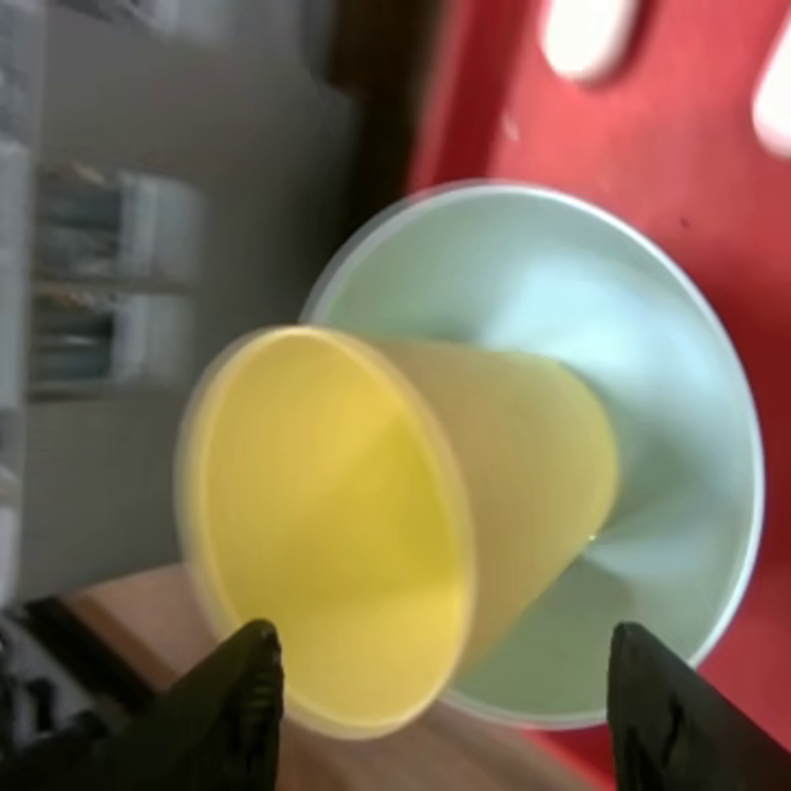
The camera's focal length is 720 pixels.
Input: fingertips—the dishwasher rack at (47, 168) distance?
Output: 14.5 centimetres
